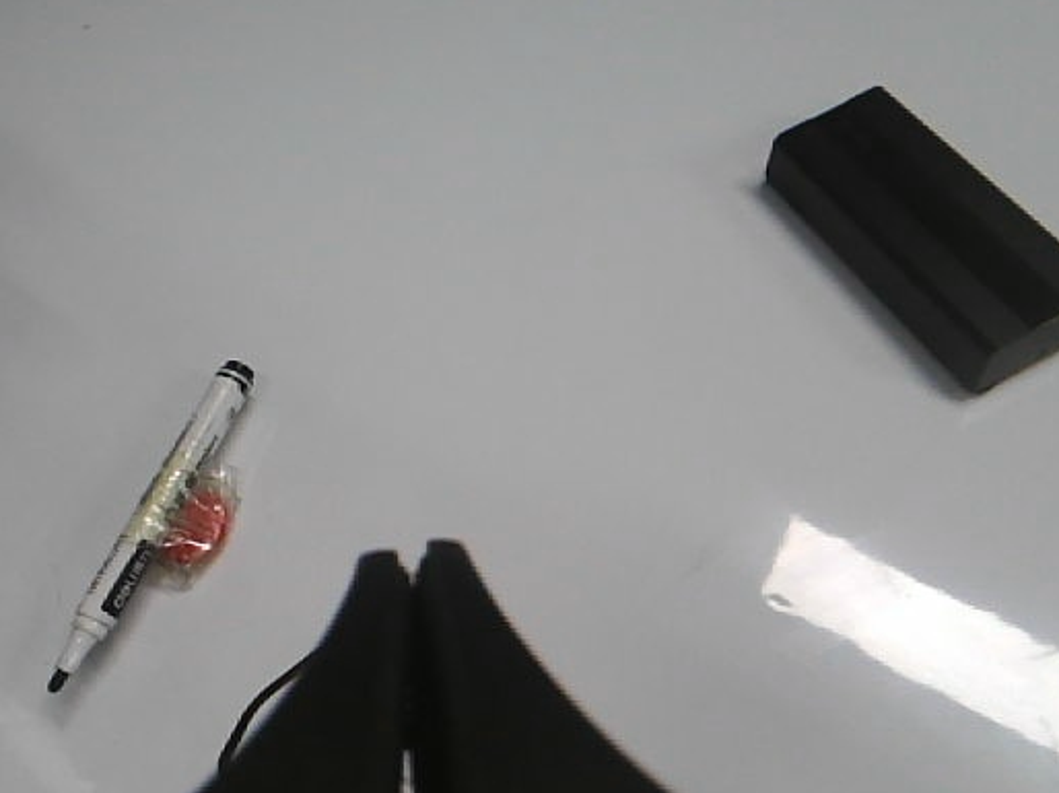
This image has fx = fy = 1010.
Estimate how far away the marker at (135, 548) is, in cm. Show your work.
Actual size ≈ 13.9 cm
Opposite edges: (51, 691), (244, 365)
Size in the image = sqrt((244 - 51)^2 + (691 - 365)^2) = 379 px
Distance from the camera = focal length * actual size / size in the image = 1010 * 13.9 / 379 = 37.0 cm
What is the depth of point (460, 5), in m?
0.529
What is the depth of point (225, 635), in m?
0.374
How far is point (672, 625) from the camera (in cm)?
34.4
